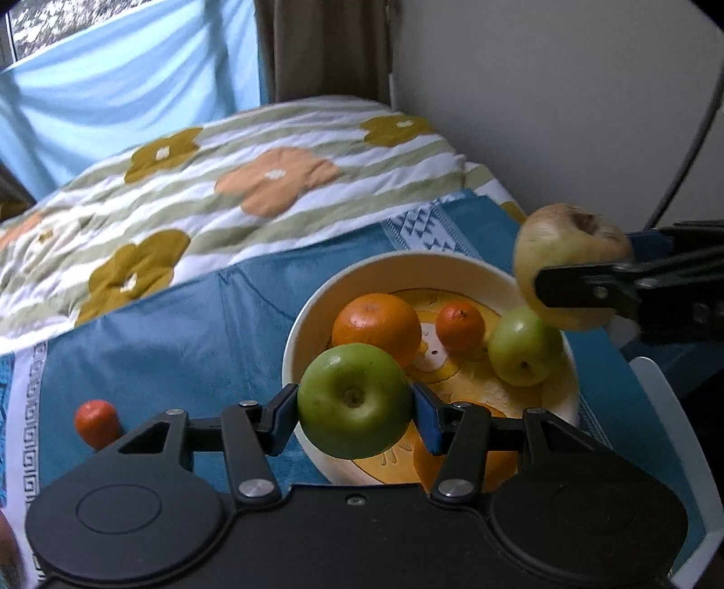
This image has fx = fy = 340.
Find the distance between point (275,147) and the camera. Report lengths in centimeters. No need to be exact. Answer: It's roughly 81 centimeters from the lens.
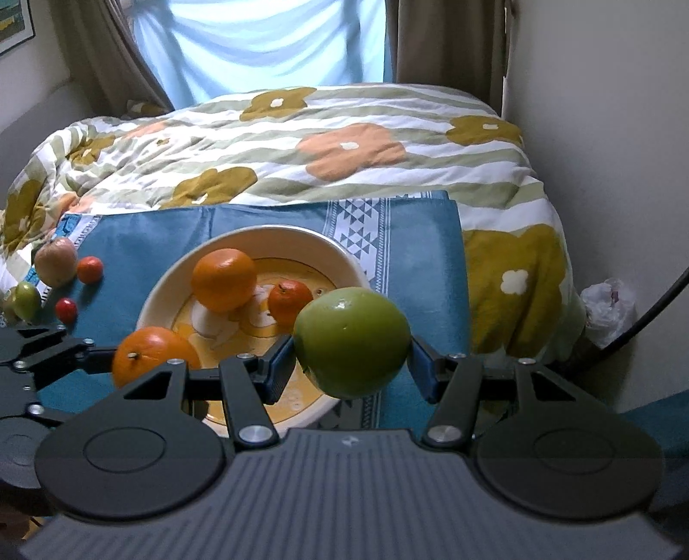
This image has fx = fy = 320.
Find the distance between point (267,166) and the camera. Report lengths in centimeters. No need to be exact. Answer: It's roughly 78 centimeters from the lens.
